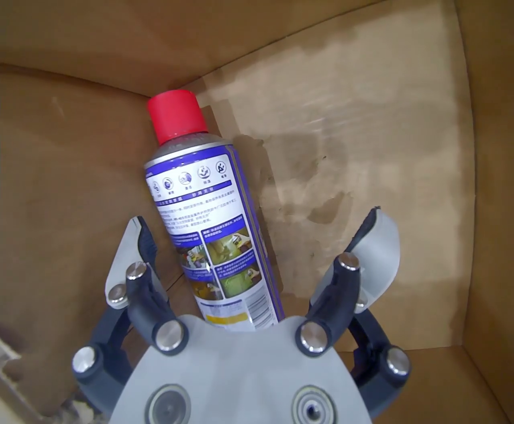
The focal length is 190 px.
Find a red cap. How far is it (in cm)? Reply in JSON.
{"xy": [177, 115], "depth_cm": 11.4}
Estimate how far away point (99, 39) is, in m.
0.078
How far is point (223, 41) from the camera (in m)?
0.110
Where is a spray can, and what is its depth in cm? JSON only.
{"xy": [209, 208], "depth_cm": 11.1}
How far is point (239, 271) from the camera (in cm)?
12.2
